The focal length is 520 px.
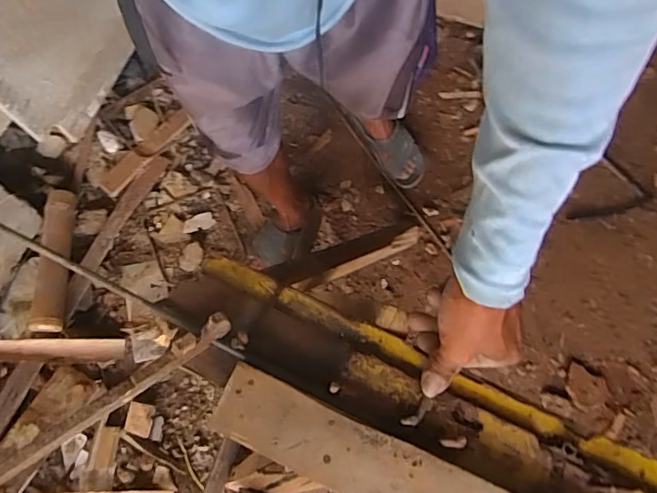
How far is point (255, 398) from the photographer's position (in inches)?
16.38

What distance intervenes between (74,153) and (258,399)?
1.180 meters

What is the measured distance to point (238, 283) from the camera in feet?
1.549

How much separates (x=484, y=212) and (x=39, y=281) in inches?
43.78

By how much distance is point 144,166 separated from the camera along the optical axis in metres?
1.325

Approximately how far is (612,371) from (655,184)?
504 millimetres

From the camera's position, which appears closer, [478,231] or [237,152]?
[478,231]

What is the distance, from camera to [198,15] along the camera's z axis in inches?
20.44

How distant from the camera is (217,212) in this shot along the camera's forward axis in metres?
1.323

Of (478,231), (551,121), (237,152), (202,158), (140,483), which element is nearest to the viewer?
(551,121)

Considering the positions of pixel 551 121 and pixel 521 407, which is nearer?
pixel 551 121

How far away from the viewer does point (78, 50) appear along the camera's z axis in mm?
1239

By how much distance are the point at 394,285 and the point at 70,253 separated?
0.795 metres

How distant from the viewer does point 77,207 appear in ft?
4.205

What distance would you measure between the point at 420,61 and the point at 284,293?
1.768 feet

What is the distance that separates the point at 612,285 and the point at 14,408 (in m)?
1.420

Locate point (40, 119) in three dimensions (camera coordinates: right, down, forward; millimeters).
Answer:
(-656, -283, 1164)

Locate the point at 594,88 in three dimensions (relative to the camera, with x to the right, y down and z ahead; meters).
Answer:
(0.151, -0.089, 0.319)

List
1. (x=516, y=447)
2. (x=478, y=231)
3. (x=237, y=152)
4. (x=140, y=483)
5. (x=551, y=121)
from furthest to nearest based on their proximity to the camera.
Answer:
(x=140, y=483), (x=237, y=152), (x=516, y=447), (x=478, y=231), (x=551, y=121)

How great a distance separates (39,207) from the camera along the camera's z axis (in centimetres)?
124.7

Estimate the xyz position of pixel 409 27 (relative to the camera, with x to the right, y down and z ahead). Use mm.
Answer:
(93, -256, 647)

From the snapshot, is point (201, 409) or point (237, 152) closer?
point (237, 152)

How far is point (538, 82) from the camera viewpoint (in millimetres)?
324
